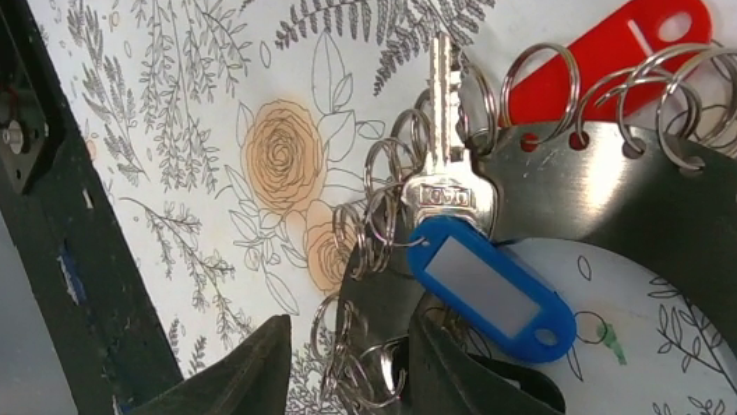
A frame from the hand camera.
The longest measurement of the blue-tagged key at pixel (475, 277) is around 1.9 in.
